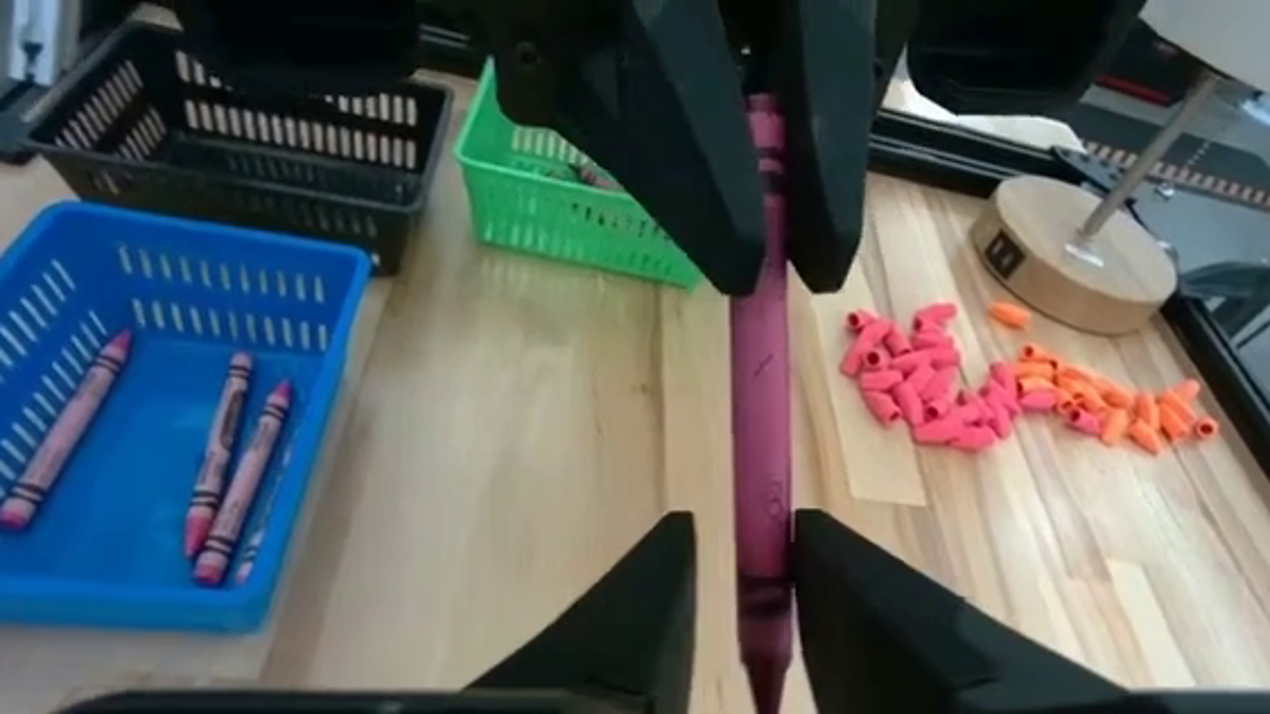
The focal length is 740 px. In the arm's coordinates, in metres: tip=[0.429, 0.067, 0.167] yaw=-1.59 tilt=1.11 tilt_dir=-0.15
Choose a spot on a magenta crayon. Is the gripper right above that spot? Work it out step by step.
Magenta crayon: pixel (755, 473)
Where the gripper would land: (755, 535)
Error right in the picture ≈ -0.004 m
Error up in the picture ≈ 0.002 m
Picture right, in the arm's axes = (cos(yaw), sin(yaw)) = (cos(-1.59), sin(-1.59)) = (-0.019, -1.000)
Picture up, in the arm's axes = (-sin(yaw), cos(yaw)) = (1.000, -0.019)
Move = error right × picture right + error up × picture up = -0.004 × (-0.019, -1.000) + 0.002 × (1.000, -0.019) = (0.002, 0.004) m
Target = tip + move = (0.429, 0.067) + (0.002, 0.004) = (0.431, 0.071) m
Length of the move = √(0.002² + 0.004²) = 0.004 m
Lined up (within 0.02 m)? 0.004 < 0.02, so yes
